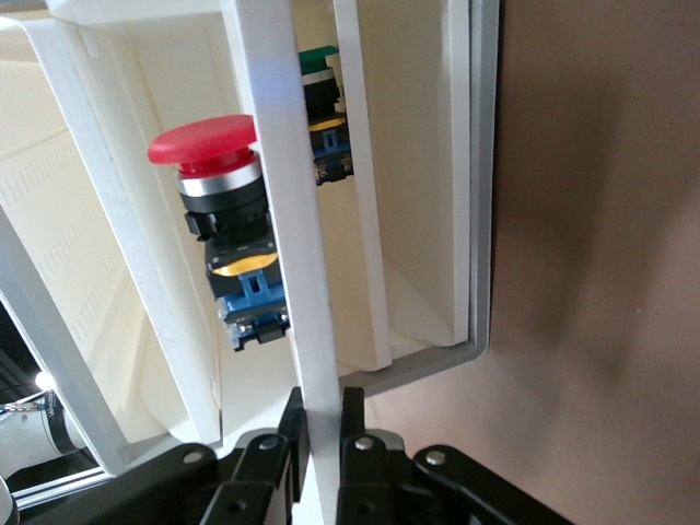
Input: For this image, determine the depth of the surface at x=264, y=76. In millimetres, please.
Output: 100 mm
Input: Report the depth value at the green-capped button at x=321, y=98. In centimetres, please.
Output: 25.1 cm
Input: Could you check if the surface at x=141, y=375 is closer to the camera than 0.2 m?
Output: Nope
